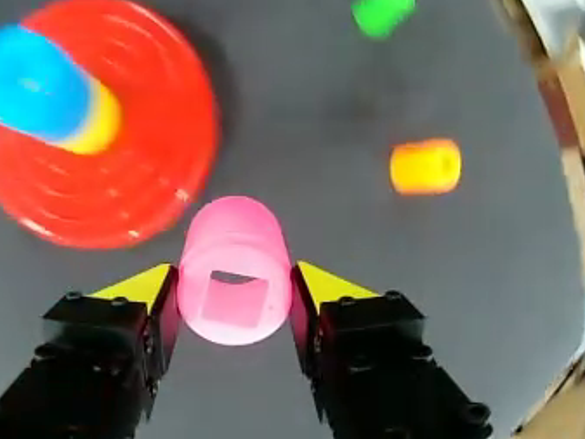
* **the pink cylinder at pixel [231, 262] camera distance:** 0.123 m.
* **lens-to-surface at [339, 118] distance:** 0.266 m.
* **sensor-to-surface at [151, 313] distance:** 0.098 m.
* **depth of the surface at [384, 39]:** 0.268 m.
* **the surface at [549, 6] camera distance:** 1.150 m.
